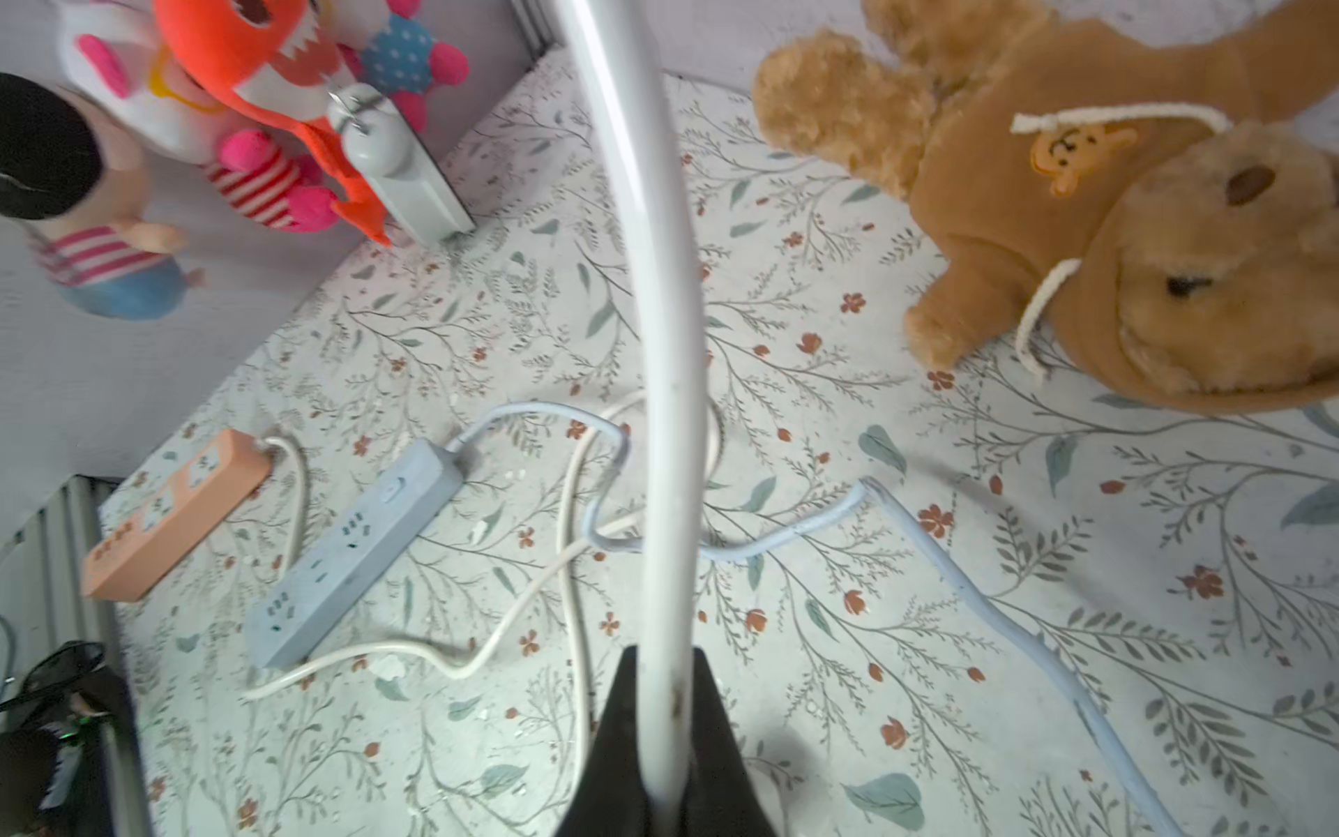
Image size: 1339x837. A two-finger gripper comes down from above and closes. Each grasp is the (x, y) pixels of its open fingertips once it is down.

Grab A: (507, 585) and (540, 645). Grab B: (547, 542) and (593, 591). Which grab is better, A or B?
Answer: B

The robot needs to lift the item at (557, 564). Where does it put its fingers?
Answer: [[553, 551], [580, 588]]

